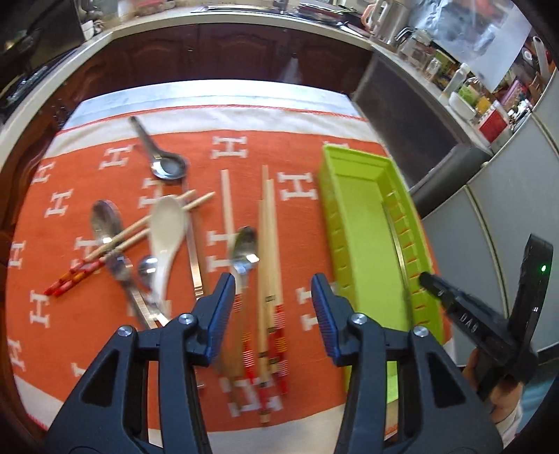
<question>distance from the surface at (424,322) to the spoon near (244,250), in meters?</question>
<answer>approx 0.228 m</answer>
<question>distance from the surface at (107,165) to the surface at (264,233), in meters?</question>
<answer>approx 0.241 m</answer>
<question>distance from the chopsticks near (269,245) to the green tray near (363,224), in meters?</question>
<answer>approx 0.127 m</answer>
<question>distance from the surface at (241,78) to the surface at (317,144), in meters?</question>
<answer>approx 0.673 m</answer>
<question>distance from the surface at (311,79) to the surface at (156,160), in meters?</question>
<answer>approx 0.860 m</answer>
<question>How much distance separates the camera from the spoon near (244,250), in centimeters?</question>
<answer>20.6 cm.</answer>
